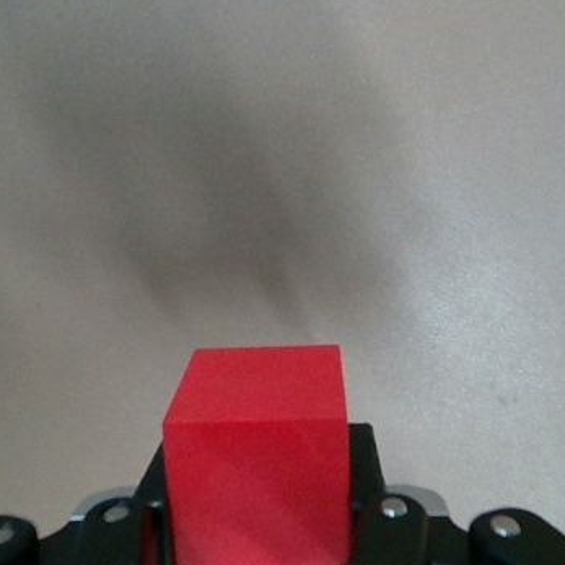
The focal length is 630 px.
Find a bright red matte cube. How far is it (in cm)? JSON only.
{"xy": [254, 427], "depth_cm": 11.8}
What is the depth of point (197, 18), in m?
0.23
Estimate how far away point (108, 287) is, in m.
0.24
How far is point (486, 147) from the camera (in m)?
0.23
